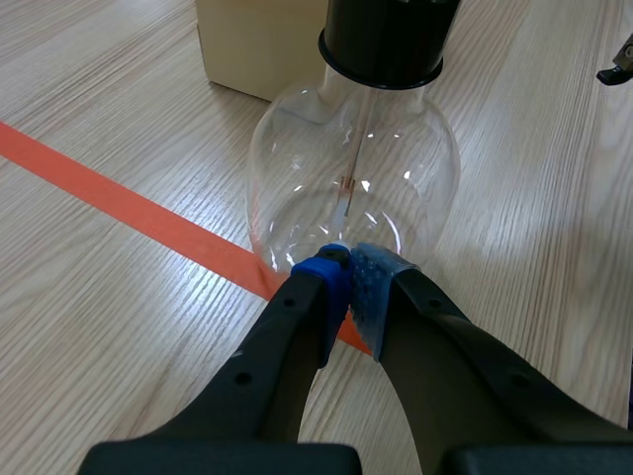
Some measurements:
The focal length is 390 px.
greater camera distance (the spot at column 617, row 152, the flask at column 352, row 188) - the spot at column 617, row 152
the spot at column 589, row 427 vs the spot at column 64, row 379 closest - the spot at column 589, row 427
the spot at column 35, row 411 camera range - 17 centimeters
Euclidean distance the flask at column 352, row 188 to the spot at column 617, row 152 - 25 centimeters
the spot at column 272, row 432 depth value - 6 centimeters
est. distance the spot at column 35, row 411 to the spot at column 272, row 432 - 16 centimeters
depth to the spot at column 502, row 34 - 35 centimeters
